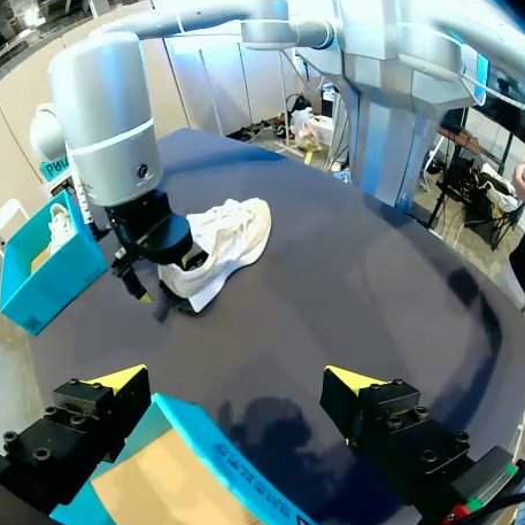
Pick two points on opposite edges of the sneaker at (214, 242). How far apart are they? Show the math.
Physical span ≈ 13.5 cm
Endpoints: (190, 215), (238, 268)
Span in the image = √((238 - 190)² + (268 - 215)²) = 72 px
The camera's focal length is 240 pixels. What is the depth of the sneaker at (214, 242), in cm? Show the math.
Depth = focal length · physical span / span in the image = 240 · 13.5 / 72 = 45.0 cm
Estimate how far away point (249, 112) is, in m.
2.356
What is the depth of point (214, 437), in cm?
27.3
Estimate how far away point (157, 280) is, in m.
0.512
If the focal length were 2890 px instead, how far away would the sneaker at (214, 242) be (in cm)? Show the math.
Depth = focal length · physical span / span in the image = 2890 · 13.5 / 72 = 541.9 cm
